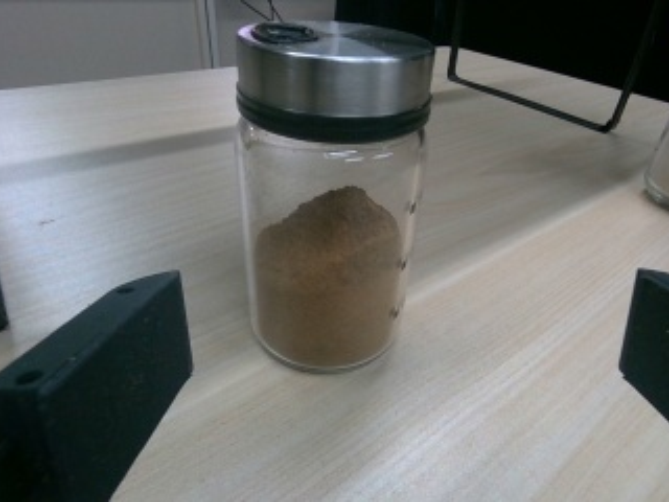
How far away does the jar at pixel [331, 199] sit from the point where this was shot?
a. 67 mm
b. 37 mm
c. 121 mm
c.
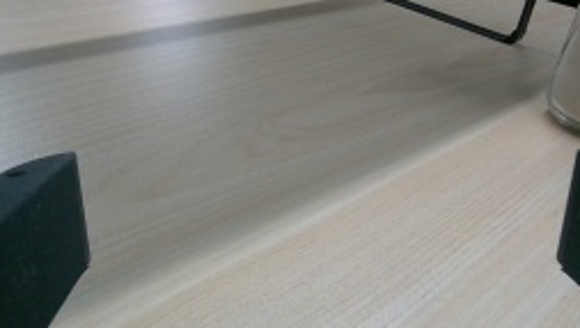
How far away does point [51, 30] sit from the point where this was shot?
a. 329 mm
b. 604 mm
a.
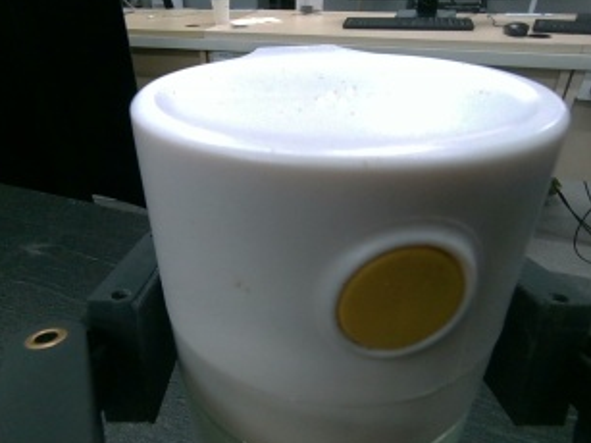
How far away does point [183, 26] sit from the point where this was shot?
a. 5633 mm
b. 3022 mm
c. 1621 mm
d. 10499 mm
c.
